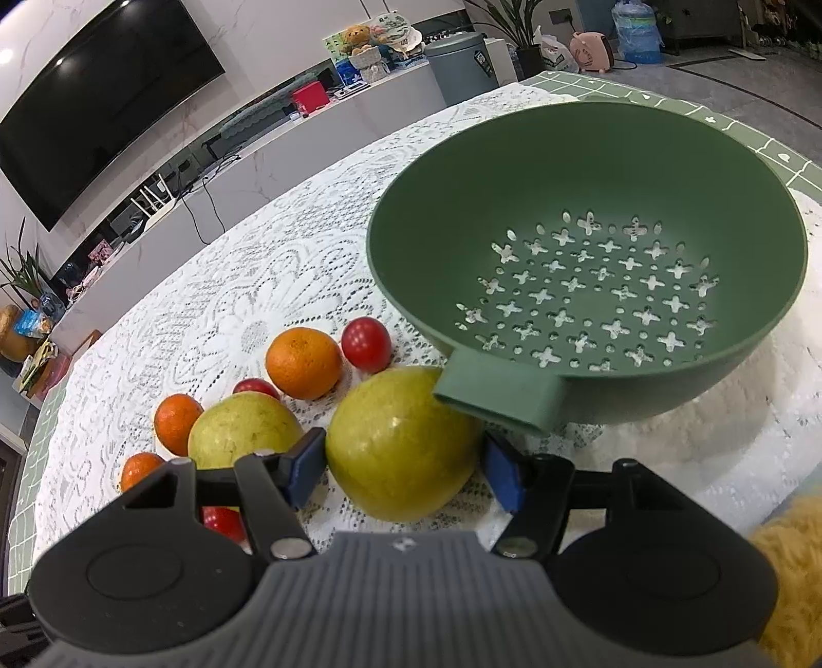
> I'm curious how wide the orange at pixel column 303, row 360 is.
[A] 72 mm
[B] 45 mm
B
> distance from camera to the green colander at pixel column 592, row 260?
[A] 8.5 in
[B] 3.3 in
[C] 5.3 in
A
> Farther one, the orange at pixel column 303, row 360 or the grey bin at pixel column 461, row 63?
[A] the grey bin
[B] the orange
A
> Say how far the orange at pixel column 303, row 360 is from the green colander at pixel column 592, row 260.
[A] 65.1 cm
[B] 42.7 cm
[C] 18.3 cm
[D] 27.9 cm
C
